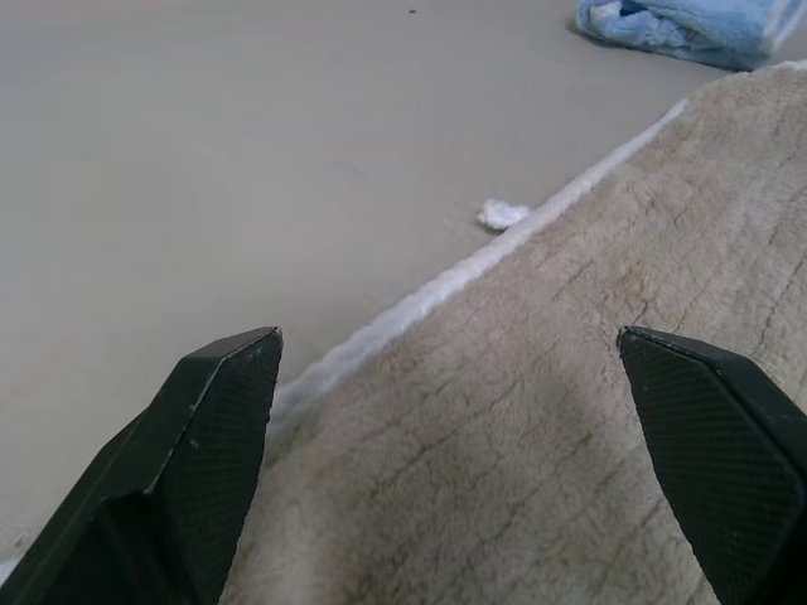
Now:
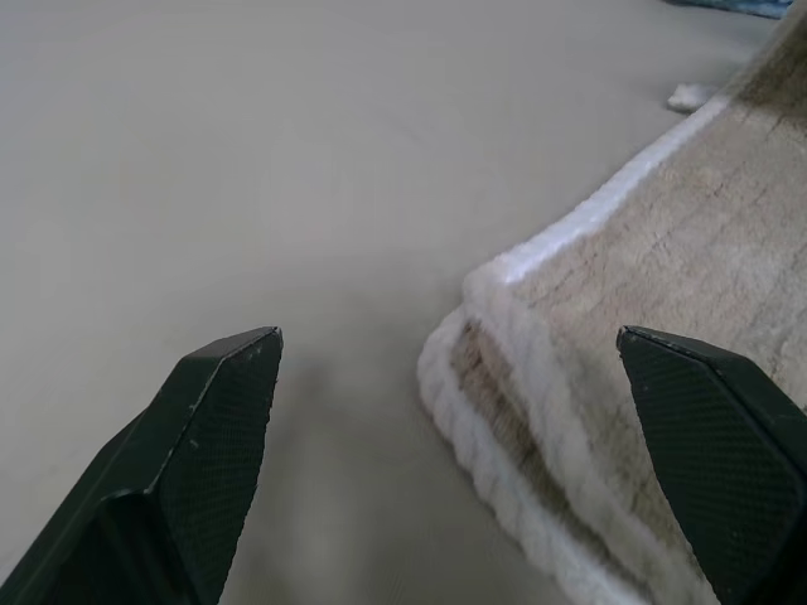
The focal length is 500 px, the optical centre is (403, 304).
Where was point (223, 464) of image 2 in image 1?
on the gripper
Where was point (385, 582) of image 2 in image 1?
out of view
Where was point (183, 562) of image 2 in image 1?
on the gripper
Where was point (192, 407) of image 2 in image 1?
on the gripper
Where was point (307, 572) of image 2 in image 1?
out of view
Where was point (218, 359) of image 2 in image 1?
on the gripper
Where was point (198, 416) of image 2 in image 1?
on the gripper
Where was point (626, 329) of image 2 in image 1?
on the gripper
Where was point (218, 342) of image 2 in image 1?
on the gripper
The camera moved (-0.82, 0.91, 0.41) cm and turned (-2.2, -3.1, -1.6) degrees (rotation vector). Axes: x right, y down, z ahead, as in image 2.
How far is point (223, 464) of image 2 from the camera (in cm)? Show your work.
In image 1: it moves with the camera, so can't triangulate
Depth ≈ 7.1 cm
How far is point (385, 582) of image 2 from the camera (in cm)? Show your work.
In image 1: out of view, so can't triangulate
Depth ≈ 10.0 cm
